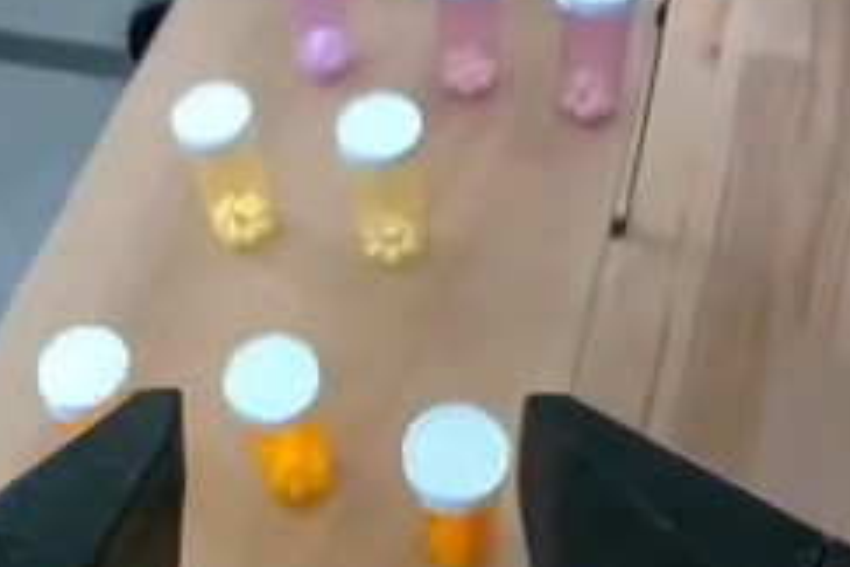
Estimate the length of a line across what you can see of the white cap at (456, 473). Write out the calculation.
Real size ≈ 2.8 cm
Opposite edges: (456, 404), (456, 512)
Size in pixels = 512 - 404 = 108 px
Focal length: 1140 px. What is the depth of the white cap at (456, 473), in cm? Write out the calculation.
Distance from the camera = focal length * real size / size in pixels = 1140 * 2.8 / 108 = 29.6 cm
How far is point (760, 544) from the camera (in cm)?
7.4
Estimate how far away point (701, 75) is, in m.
0.61
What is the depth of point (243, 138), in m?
0.37
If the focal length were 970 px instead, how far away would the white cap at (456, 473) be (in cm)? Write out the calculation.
Distance from the camera = focal length * real size / size in pixels = 970 * 2.8 / 108 = 25.1 cm
